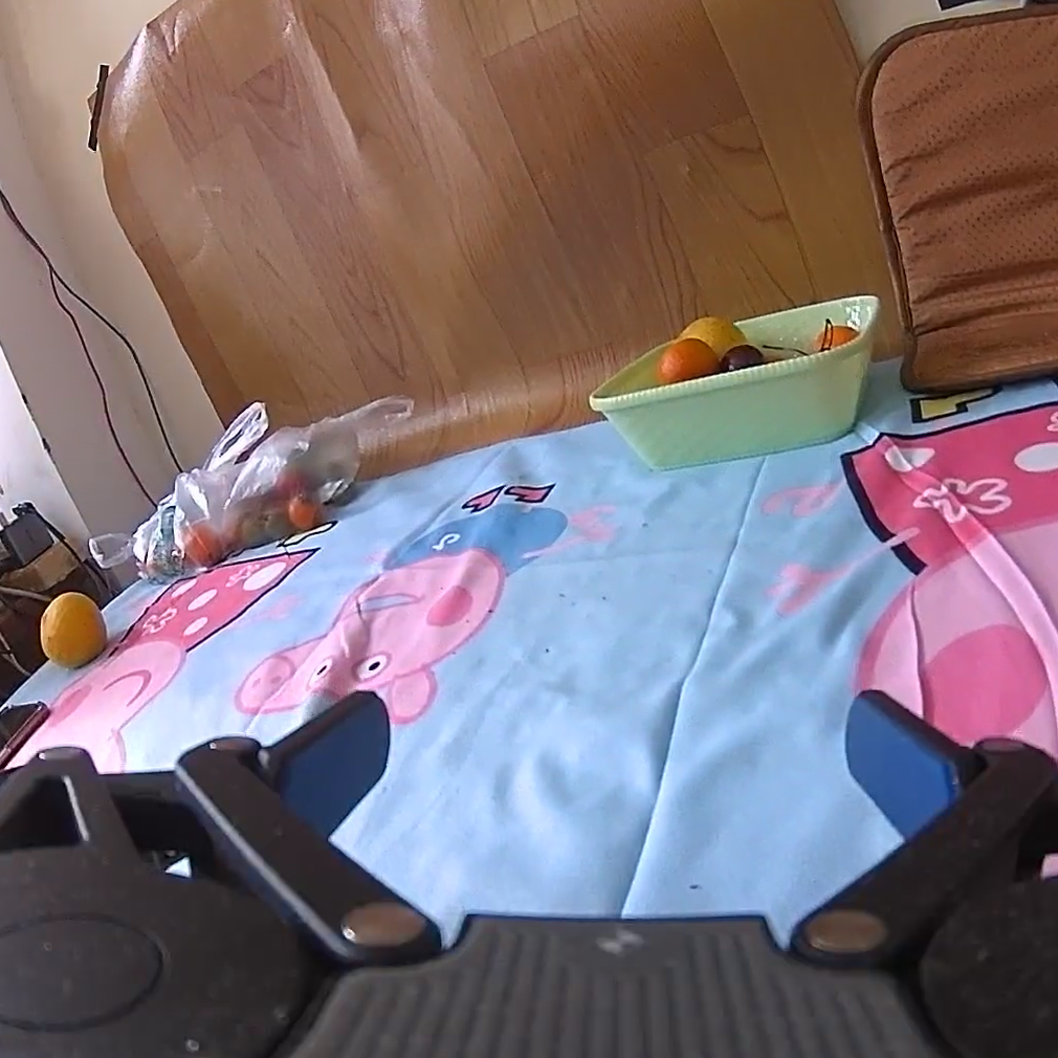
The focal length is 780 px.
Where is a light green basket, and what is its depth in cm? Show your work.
Position in the image: (737, 415)
Edges: (608, 420), (870, 361)
Size in pixels = √((870 - 608)² + (420 - 361)²) = 269 px
Real size ≈ 15.7 cm
Depth = focal length · real size / size in pixels = 780 · 15.7 / 269 = 45.5 cm
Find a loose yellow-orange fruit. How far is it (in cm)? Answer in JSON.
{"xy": [72, 630], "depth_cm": 54.0}
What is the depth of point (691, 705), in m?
0.267
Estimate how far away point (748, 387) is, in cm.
41.7
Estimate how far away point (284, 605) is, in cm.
50.0
